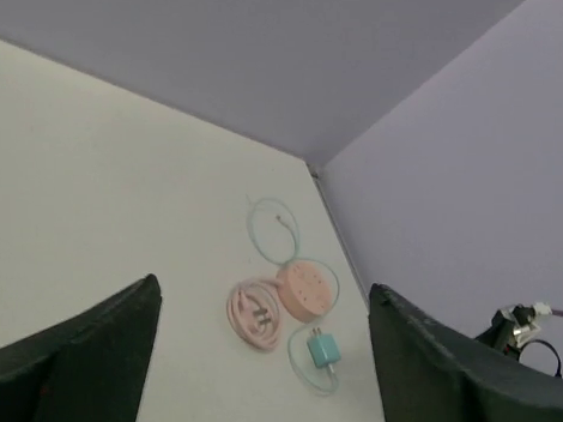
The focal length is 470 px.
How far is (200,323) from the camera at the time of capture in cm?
59.3

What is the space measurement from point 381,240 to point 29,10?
0.741 m

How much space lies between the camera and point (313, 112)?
38.19 inches

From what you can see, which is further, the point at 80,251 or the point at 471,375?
the point at 80,251

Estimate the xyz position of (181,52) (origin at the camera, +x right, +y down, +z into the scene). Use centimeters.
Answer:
(-15.7, -24.8, 74.6)

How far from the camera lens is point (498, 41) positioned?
0.900m

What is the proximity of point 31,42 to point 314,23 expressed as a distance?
42.3 centimetres

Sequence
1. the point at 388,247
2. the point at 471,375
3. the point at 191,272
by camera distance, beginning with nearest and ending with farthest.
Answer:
the point at 471,375
the point at 191,272
the point at 388,247

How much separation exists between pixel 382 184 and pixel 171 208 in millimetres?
518

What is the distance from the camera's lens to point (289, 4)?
2.399 ft

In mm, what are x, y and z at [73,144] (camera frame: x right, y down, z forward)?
(-270, -86, 613)

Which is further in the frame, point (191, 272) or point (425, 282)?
point (425, 282)

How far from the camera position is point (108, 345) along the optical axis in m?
0.106

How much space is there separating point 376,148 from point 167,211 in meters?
0.554

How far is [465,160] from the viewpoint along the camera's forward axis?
90.8cm

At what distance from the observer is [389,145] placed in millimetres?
1029

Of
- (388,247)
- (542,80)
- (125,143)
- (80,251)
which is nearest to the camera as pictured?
(80,251)

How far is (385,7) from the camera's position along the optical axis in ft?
2.606

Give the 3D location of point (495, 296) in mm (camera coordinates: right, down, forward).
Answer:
(383, 154, 828)

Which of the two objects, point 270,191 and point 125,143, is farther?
point 270,191

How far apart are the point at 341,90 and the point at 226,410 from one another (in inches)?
25.34

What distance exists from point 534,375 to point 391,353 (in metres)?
0.045

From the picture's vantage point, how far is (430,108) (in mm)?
975
